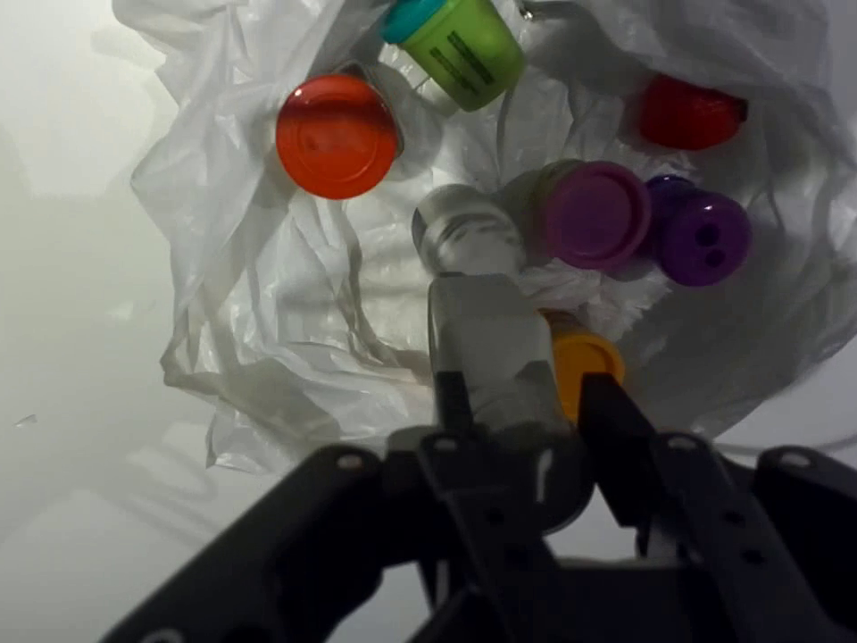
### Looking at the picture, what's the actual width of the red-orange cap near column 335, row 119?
1.7 in.

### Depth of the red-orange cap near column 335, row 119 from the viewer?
9.1 in.

